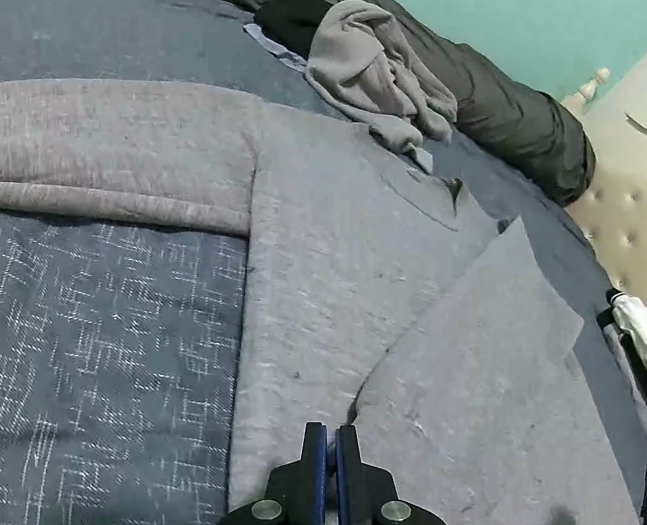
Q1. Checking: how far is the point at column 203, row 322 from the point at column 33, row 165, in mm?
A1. 130

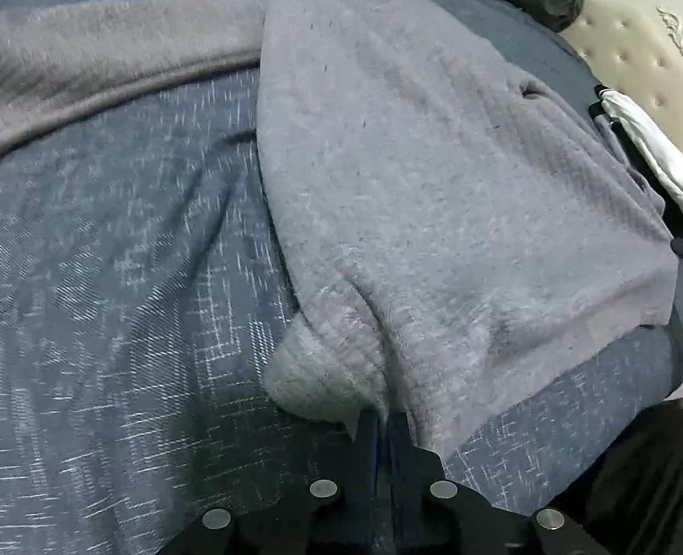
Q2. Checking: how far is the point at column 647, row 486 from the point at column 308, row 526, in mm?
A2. 361

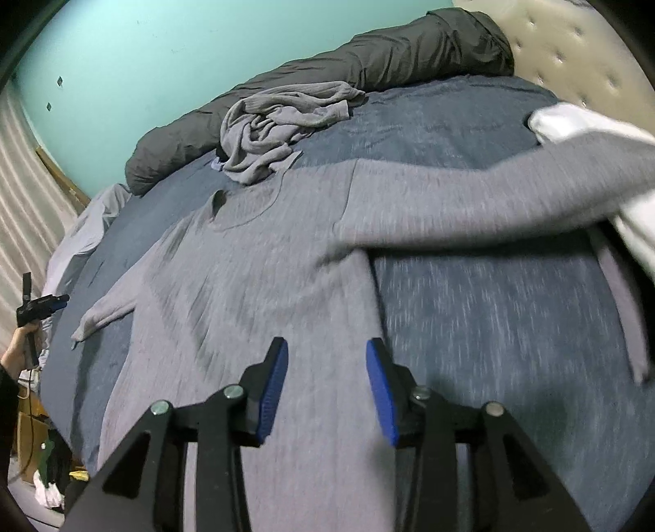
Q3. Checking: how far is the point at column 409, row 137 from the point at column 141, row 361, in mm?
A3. 616

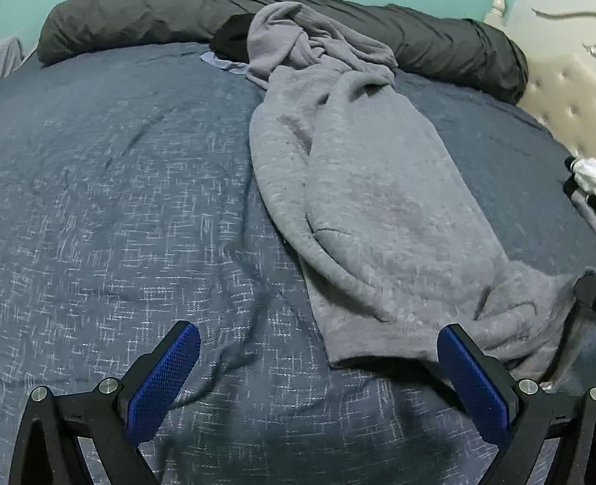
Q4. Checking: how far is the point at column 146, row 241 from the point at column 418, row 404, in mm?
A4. 232

